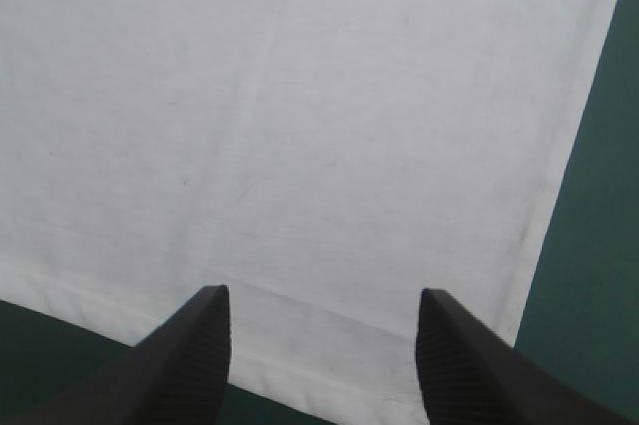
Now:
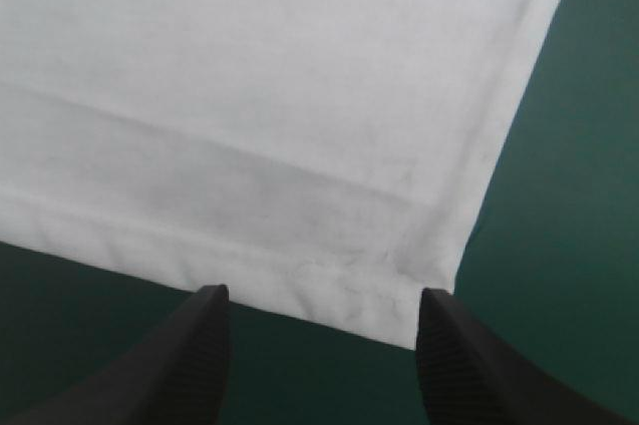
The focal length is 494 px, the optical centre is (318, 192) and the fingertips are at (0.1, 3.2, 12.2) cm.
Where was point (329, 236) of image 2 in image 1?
[404, 380]
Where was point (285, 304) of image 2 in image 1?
out of view
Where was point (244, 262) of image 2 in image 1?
[346, 396]
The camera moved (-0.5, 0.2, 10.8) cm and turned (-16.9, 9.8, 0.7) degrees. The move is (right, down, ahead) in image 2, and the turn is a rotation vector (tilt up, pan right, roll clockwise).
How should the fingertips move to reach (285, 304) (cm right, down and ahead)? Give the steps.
Same point in image 1: out of view, so can't triangulate
Estimated depth ≈ 17.8 cm
Right of the camera = (x - centre x) · depth / focal length = (285 - 318) · 17.8 / 494 = -1.2 cm
Down from the camera = (y - centre y) · depth / focal length = (304 - 192) · 17.8 / 494 = 4.0 cm
From the fingertips = (right, down, depth) - fingertips = (-1.2, 4.0, 17.8) - (0.1, 3.2, 12.2) = (-1.3, 0.8, 5.6) cm
Would the fingertips close on that exact spot? no
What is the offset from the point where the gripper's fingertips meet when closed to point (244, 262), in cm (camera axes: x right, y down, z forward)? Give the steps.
Same point in image 1: (346, 396)
Lens distortion: small, but the parallax is too slight for a reliable depth
Estimated depth ≈ 17.4 cm
Right of the camera = (x - centre x) · depth / focal length = (244 - 318) · 17.4 / 494 = -2.6 cm
Down from the camera = (y - centre y) · depth / focal length = (262 - 192) · 17.4 / 494 = 2.5 cm
From the fingertips = (right, down, depth) - fingertips = (-2.6, 2.5, 17.4) - (0.1, 3.2, 12.2) = (-2.7, -0.7, 5.2) cm
Would the fingertips close on that exact spot? no
